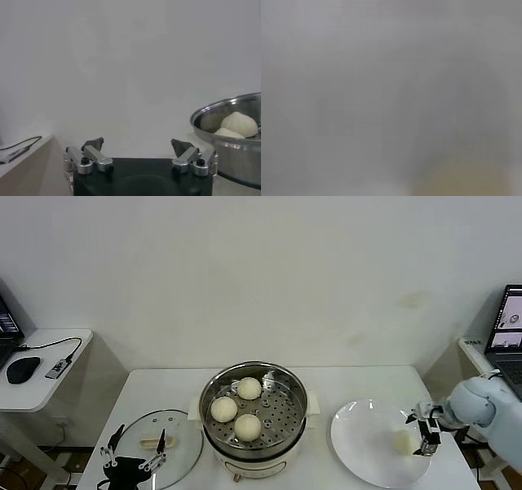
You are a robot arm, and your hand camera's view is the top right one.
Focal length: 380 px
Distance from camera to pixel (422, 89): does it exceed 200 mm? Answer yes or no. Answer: Yes
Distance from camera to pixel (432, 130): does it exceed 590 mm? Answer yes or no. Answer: No
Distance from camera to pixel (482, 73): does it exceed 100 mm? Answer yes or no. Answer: Yes
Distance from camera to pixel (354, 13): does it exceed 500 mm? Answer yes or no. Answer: No
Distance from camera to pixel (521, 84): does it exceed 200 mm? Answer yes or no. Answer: Yes
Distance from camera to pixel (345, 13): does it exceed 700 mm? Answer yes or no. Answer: No
